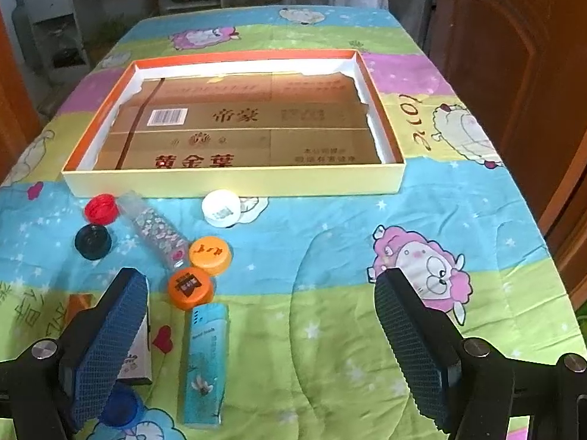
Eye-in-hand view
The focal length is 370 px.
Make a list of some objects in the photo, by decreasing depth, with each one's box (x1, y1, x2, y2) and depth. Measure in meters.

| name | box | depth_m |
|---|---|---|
| white bottle cap | [202, 189, 241, 229] | 0.296 |
| red bottle cap | [84, 194, 119, 225] | 0.292 |
| shallow cardboard box | [63, 49, 405, 198] | 0.284 |
| black bottle cap | [74, 224, 112, 261] | 0.266 |
| clear tube with beads | [115, 192, 189, 270] | 0.263 |
| orange bottle cap | [189, 236, 232, 276] | 0.254 |
| orange bottle cap | [168, 267, 214, 310] | 0.233 |
| small white box | [118, 314, 152, 385] | 0.191 |
| blue bottle cap | [99, 382, 145, 429] | 0.173 |

